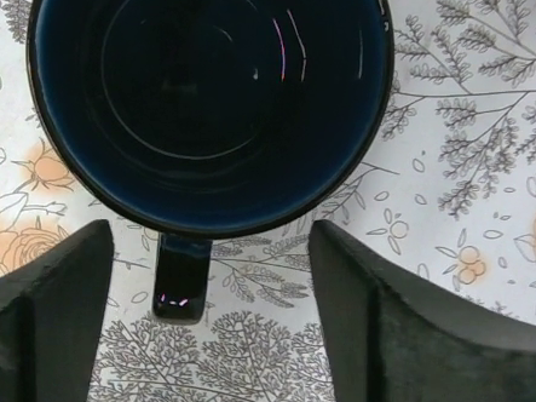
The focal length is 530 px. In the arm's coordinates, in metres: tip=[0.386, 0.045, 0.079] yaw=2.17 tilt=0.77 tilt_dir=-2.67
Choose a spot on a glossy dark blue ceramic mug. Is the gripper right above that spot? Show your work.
Glossy dark blue ceramic mug: at (209, 42)
Spot straight below the gripper: (210, 231)
Error right in the image ≈ 0.006 m
Error up in the image ≈ 0.058 m
Image right, in the arm's axes = (cos(yaw), sin(yaw)) = (cos(2.17), sin(2.17)) = (-0.564, 0.826)
Image up, in the arm's axes = (-sin(yaw), cos(yaw)) = (-0.826, -0.564)
Move = error right × image right + error up × image up = 0.006 × (-0.564, 0.826) + 0.058 × (-0.826, -0.564) = (-0.051, -0.028) m
Goal = tip + move = (0.386, 0.045) + (-0.051, -0.028) = (0.335, 0.017) m
Distance to move = √((-0.051)² + (-0.028)²) = 0.058 m
Lined up (within 0.02 m)? 0.058 ≥ 0.02, so no
